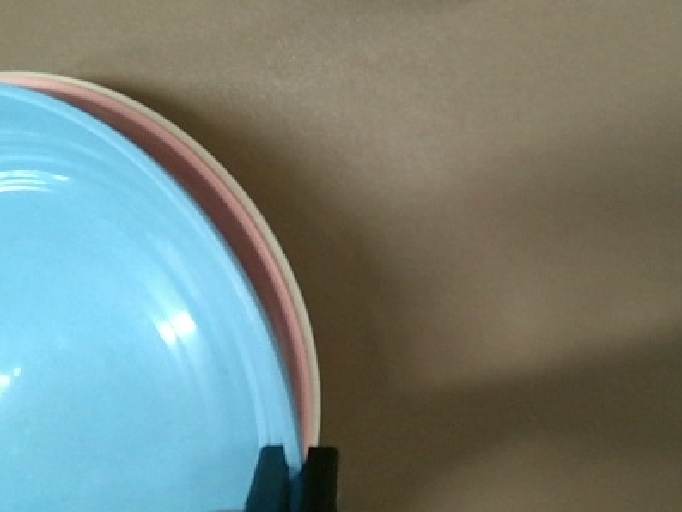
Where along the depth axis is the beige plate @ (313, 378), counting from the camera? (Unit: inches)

6.7

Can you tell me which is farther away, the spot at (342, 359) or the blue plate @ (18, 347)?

spot at (342, 359)

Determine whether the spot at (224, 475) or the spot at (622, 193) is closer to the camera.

spot at (224, 475)

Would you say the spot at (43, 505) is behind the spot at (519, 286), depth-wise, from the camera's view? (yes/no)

No.

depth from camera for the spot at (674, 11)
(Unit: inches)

7.2

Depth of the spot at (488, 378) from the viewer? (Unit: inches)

8.4

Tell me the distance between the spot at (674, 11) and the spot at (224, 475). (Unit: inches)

6.9

